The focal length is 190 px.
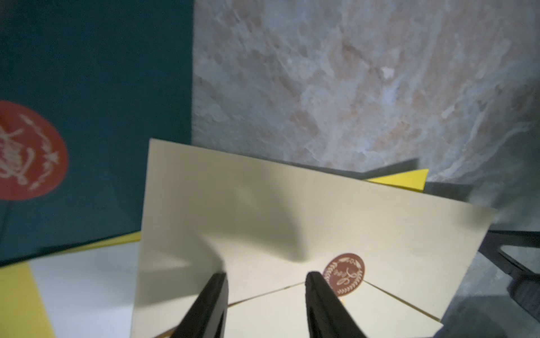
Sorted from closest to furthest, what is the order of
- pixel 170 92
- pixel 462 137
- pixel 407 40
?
pixel 170 92
pixel 407 40
pixel 462 137

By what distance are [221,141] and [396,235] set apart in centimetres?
12.2

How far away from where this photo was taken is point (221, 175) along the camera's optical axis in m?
0.08

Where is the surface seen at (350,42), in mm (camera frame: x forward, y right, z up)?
(87, 38, 56)

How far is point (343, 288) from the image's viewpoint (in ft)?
0.40

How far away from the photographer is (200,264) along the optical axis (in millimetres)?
90

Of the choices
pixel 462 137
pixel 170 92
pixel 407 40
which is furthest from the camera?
pixel 462 137

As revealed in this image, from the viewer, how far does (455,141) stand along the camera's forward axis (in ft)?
0.41

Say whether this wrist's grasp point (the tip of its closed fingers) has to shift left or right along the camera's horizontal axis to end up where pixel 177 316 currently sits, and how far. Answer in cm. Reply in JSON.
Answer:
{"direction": "left", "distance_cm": 4.5}

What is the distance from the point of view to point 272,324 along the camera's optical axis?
0.12m

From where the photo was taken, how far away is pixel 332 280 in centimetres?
11.6

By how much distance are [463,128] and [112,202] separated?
199 mm

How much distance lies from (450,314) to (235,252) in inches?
9.33

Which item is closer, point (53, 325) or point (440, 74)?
point (53, 325)

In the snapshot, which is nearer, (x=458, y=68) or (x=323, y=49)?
(x=323, y=49)

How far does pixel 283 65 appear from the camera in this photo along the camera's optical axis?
0.08 metres

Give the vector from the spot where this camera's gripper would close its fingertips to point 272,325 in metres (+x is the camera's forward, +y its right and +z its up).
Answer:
(0.020, 0.003, -0.037)

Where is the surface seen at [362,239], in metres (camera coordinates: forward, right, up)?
(0.115, 0.058, -0.038)

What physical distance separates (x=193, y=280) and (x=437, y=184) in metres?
0.16

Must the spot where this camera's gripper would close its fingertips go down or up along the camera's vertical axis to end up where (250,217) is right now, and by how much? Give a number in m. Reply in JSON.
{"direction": "up", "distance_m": 0.030}

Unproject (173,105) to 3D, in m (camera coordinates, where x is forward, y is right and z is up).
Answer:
(0.073, -0.036, 0.024)

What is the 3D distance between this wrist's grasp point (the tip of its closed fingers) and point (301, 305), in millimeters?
42

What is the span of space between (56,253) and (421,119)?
0.19 metres

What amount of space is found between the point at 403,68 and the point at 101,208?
0.15m

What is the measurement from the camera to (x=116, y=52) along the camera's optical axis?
0.211ft

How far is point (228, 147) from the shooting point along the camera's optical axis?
0.275 ft

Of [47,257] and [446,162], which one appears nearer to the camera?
[47,257]
